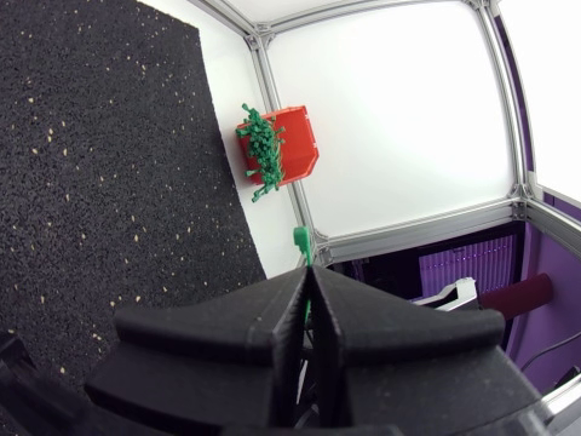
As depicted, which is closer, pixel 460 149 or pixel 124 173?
pixel 124 173

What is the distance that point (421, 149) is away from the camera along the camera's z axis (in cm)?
73.9

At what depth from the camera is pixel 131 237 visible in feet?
0.78

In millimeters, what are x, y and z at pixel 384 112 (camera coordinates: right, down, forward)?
(274, -309, 729)

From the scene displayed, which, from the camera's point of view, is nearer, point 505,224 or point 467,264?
point 505,224

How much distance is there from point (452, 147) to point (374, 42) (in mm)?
395

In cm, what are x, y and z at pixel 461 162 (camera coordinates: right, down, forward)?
(53.1, -16.4, 72.1)

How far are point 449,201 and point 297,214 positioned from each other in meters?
0.49

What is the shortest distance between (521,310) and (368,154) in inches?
97.40

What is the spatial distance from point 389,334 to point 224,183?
428 millimetres

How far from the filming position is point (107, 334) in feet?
0.59

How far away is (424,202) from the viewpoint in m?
0.79

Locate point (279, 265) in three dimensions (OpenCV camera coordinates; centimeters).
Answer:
(-2.7, 11.2, 63.5)

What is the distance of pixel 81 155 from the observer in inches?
7.34

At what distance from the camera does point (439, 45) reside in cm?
61.4

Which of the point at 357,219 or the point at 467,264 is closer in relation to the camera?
the point at 357,219

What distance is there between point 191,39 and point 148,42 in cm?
13.1

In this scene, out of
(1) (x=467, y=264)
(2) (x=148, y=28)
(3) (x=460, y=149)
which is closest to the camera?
(2) (x=148, y=28)

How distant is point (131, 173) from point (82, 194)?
0.225 feet

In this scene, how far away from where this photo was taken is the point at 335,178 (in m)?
0.83

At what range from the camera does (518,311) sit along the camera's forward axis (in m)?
1.83

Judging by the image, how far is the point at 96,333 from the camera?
170 mm

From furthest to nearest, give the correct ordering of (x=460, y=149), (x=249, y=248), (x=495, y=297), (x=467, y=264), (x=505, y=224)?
(x=467, y=264) > (x=505, y=224) > (x=495, y=297) > (x=460, y=149) > (x=249, y=248)
